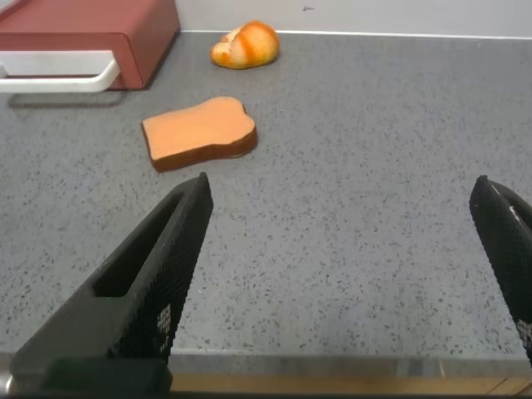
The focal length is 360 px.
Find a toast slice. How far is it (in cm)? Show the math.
Position in the image: (206, 132)
Edges: (147, 143), (253, 121)
Apparent size = sqrt((253 - 147)^2 + (143 - 121)^2) = 108 px
Real size ≈ 11.5 cm
Depth = focal length * real size / apparent size = 360 * 11.5 / 108 = 38.3 cm
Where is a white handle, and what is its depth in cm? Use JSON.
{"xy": [92, 61], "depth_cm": 45.2}
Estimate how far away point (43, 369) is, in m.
0.059
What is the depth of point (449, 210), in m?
0.346
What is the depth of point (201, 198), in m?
0.112
